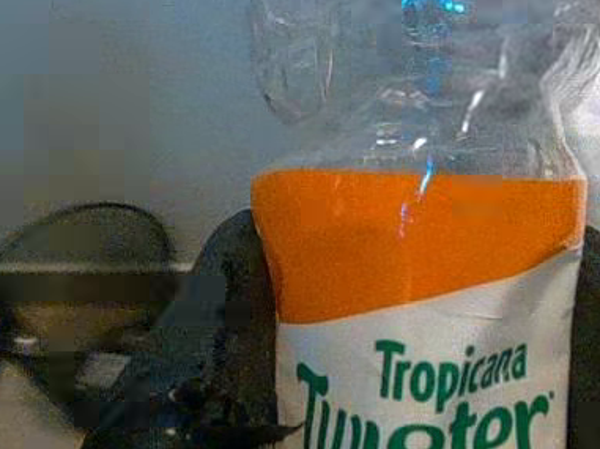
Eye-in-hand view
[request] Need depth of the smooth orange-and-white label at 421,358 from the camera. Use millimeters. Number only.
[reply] 63
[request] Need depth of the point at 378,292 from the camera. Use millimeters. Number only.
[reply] 64
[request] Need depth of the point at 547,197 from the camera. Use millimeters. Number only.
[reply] 65
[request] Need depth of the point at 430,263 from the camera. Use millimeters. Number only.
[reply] 63
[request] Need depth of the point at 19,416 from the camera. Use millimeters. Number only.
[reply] 935
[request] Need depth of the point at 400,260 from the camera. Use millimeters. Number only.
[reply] 63
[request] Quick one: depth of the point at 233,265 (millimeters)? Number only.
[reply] 77
